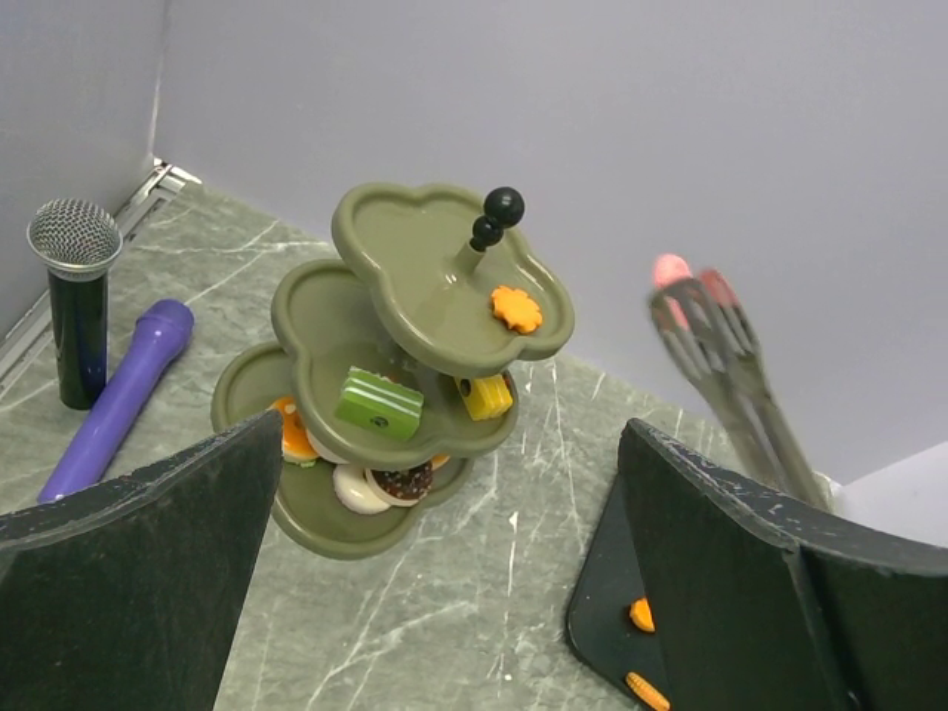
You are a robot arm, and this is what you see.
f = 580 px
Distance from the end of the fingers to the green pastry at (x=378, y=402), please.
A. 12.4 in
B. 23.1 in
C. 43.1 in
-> A
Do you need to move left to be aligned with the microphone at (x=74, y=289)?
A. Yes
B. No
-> A
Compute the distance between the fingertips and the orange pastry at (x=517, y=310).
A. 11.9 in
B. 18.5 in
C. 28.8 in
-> A
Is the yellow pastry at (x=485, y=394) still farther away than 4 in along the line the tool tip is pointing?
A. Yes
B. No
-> A
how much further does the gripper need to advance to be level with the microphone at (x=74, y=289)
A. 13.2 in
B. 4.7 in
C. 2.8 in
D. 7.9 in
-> D
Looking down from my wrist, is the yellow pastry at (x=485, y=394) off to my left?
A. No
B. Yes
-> A
